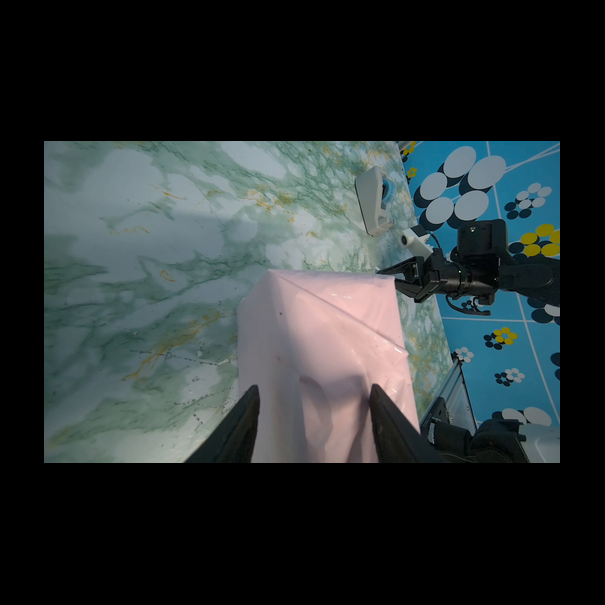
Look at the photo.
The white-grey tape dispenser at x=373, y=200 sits 0.355 metres from the camera.
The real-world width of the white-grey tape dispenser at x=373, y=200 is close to 0.066 metres.
